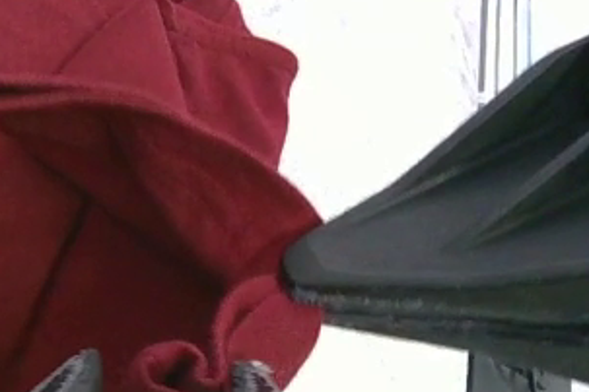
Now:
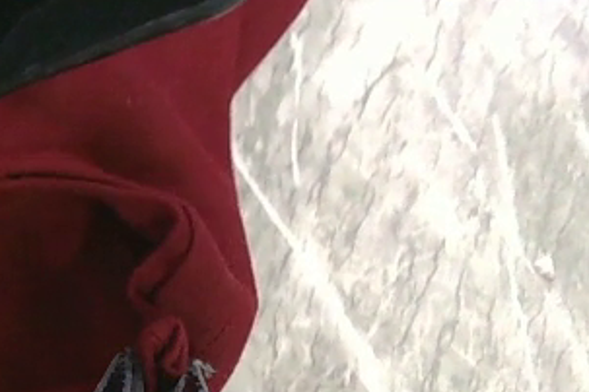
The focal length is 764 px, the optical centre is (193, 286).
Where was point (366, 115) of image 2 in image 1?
hidden
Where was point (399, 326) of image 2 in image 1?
out of view
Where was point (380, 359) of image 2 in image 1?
out of view
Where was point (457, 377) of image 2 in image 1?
out of view
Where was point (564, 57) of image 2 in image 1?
hidden
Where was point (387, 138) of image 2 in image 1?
hidden
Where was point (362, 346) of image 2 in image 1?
out of view
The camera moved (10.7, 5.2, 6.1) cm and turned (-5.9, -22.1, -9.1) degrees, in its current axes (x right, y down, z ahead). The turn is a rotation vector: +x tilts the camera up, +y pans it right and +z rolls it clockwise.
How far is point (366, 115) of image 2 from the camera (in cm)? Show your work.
In image 1: hidden, so can't triangulate
Depth by eye ≈ 23.9 cm
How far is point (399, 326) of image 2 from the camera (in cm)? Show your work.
In image 1: out of view, so can't triangulate
Depth by eye ≈ 23.9 cm
